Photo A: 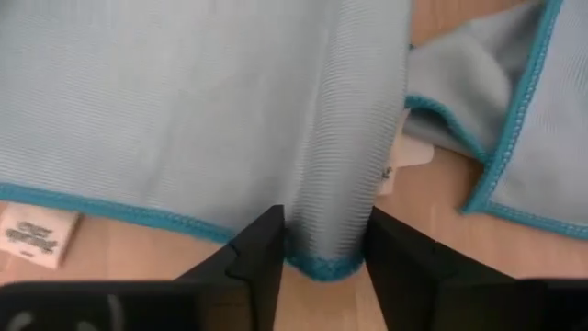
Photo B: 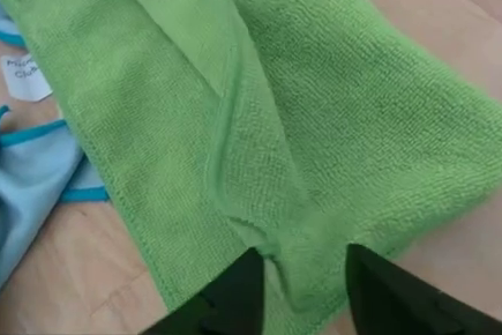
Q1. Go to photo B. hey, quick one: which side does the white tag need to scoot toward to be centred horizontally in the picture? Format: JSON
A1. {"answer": "right"}

